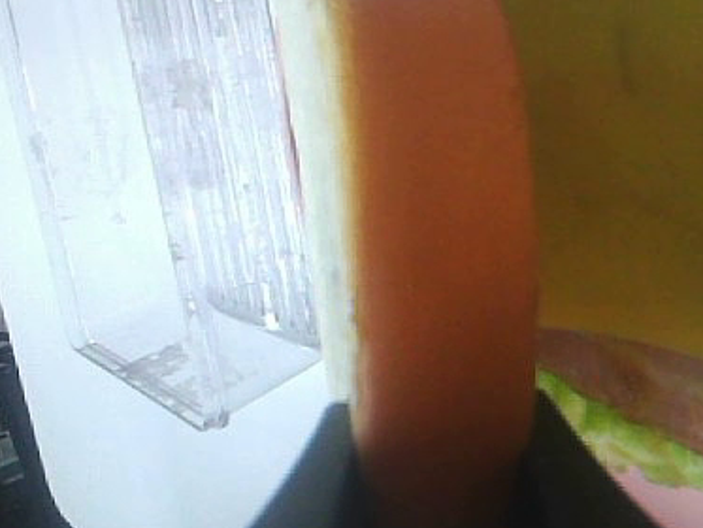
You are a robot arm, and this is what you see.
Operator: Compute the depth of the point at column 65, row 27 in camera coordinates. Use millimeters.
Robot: 407
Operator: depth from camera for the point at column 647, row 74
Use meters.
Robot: 0.14
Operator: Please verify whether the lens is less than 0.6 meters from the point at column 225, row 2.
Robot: yes
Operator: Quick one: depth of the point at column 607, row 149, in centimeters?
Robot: 15
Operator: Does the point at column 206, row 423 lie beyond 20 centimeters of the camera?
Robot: yes
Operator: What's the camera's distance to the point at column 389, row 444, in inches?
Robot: 4
